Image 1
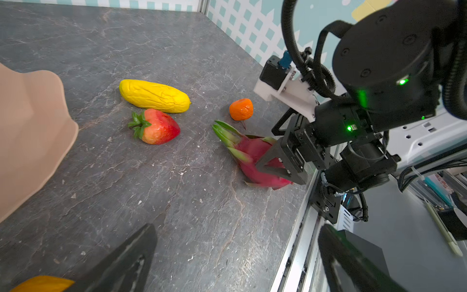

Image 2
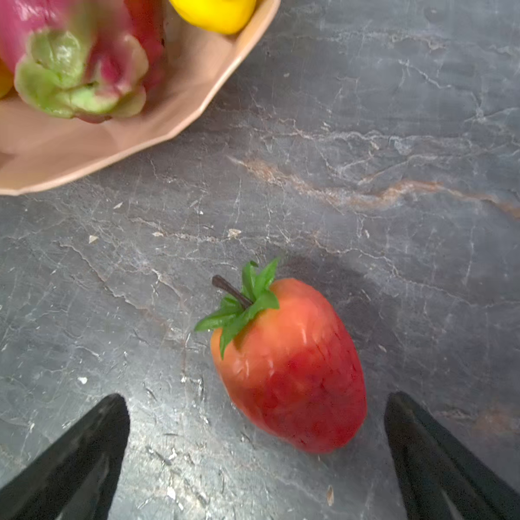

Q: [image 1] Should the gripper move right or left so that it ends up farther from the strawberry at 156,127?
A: right
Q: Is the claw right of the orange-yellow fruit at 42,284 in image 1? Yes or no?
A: yes
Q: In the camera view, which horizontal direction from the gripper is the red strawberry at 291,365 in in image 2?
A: right
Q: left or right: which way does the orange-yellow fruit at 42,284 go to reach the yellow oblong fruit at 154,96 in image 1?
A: right
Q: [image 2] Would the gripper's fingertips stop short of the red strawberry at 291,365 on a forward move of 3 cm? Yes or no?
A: no
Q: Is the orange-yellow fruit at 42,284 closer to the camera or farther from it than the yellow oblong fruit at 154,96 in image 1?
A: closer
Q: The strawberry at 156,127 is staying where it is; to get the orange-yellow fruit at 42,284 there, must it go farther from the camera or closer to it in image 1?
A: farther
